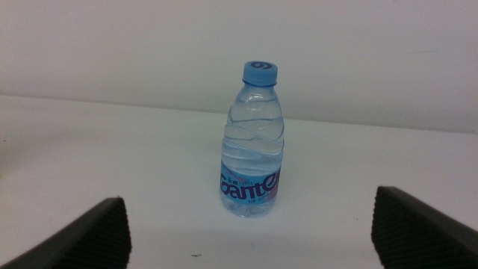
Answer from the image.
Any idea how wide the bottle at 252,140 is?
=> Roughly 6.0cm
